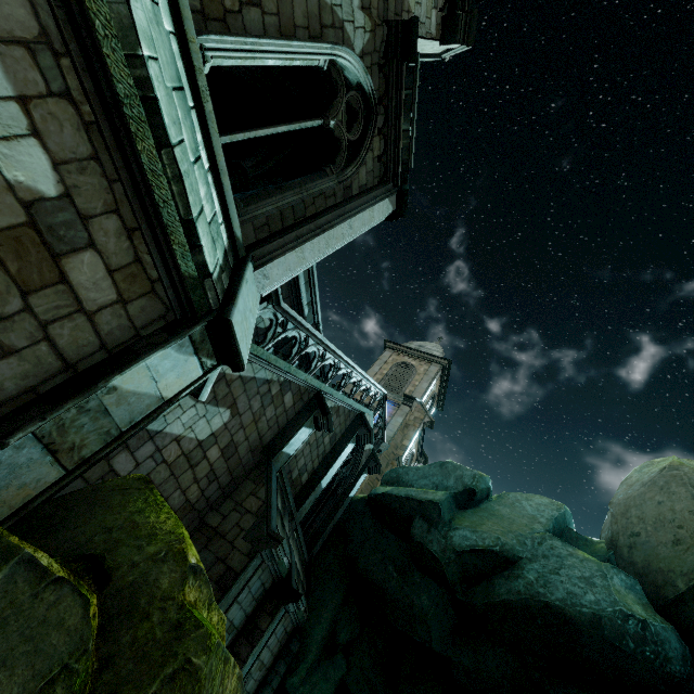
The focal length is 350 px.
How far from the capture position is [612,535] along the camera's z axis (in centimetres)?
964

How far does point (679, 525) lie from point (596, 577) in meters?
2.26

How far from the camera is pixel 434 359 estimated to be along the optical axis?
27.9m

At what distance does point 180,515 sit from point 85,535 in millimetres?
4069

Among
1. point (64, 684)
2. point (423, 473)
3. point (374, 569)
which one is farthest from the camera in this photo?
point (423, 473)

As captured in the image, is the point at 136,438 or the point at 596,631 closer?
the point at 136,438

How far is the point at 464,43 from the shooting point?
8883mm

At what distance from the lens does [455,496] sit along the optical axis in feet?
38.0

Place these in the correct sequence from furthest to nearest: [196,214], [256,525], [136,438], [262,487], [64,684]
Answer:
[262,487] > [256,525] > [136,438] > [196,214] > [64,684]

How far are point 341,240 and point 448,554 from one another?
9.51 meters

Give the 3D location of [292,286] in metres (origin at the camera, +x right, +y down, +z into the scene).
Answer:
(-1.86, -2.04, 11.77)

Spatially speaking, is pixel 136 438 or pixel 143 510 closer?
pixel 143 510

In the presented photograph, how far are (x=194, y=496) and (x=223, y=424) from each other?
156cm

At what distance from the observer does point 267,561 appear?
716 cm

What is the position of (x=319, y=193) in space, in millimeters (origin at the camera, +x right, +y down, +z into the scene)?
(-514, -2850, 6445)

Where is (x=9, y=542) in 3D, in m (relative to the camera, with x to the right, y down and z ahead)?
(-2.29, 1.33, 2.35)

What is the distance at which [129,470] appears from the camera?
5.65 m

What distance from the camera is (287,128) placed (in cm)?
561

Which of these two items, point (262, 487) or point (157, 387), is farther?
point (262, 487)

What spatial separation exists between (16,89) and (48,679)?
3.84 metres

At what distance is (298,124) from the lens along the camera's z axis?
19.0ft

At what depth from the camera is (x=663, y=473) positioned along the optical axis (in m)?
9.29

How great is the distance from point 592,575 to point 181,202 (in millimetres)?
11522
